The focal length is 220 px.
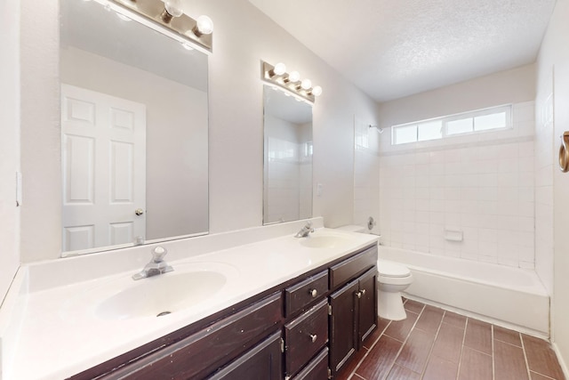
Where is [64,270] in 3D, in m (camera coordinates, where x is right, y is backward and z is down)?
(-0.84, -0.85, 0.30)

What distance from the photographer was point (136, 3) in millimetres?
1068

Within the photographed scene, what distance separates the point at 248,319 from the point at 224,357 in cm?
13

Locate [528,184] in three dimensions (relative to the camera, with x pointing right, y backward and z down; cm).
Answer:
(256, -235, -6)

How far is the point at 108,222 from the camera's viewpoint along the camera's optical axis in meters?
1.00

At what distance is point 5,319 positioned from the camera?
47 centimetres

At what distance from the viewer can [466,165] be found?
271 centimetres

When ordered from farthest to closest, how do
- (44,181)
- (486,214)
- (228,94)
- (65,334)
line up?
(486,214) → (228,94) → (44,181) → (65,334)

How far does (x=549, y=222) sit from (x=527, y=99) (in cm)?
142

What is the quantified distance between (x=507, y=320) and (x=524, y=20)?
2432mm

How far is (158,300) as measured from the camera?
3.07 ft

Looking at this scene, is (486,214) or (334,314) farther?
(486,214)

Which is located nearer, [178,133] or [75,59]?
[75,59]

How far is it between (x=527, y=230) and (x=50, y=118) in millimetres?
3826

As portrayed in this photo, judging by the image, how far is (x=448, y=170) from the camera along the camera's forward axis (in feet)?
9.23

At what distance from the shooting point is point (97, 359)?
0.49m

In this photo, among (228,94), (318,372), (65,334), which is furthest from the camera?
(228,94)

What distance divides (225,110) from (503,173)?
3025 mm

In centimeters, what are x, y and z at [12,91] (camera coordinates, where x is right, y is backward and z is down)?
(-84, -69, -31)

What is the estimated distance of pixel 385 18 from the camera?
1.69 meters

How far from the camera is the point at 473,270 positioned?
2580 millimetres

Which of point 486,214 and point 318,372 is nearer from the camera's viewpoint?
point 318,372

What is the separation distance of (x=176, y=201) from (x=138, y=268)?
358mm
